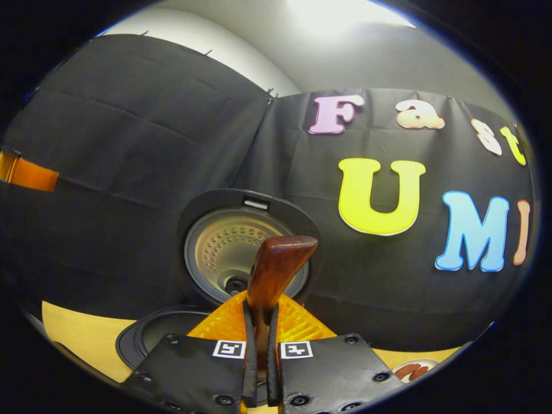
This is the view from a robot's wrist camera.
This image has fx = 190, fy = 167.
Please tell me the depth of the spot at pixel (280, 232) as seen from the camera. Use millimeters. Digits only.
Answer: 218
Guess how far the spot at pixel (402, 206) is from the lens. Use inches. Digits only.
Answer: 19.8
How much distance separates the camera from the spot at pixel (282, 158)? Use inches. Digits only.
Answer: 31.3
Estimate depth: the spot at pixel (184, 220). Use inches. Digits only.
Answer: 8.7
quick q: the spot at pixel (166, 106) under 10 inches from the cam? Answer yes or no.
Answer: No
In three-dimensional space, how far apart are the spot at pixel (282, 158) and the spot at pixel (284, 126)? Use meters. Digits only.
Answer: 0.216
